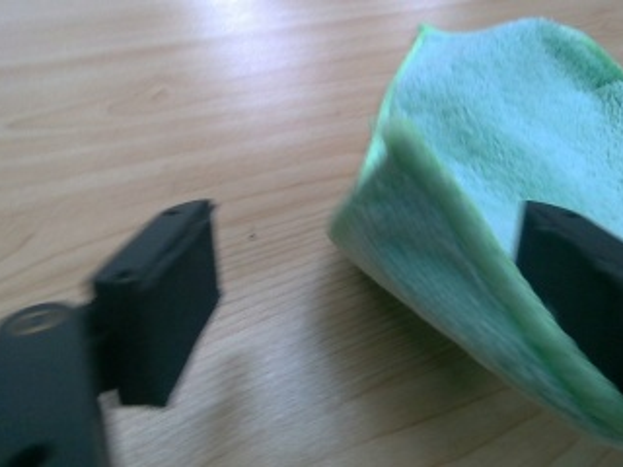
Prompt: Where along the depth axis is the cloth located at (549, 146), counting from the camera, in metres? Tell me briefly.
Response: The range from the camera to the cloth located at (549, 146) is 0.18m.

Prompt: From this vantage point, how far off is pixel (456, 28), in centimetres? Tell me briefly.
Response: The depth of pixel (456, 28) is 25cm.

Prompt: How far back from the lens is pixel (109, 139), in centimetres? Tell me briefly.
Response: The z-distance from the camera to pixel (109, 139) is 19cm.

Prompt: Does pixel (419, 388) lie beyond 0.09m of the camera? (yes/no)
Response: yes

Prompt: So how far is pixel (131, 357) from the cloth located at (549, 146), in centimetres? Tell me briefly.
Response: The actual distance between pixel (131, 357) and the cloth located at (549, 146) is close to 18cm.

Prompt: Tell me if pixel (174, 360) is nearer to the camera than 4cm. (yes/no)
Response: no

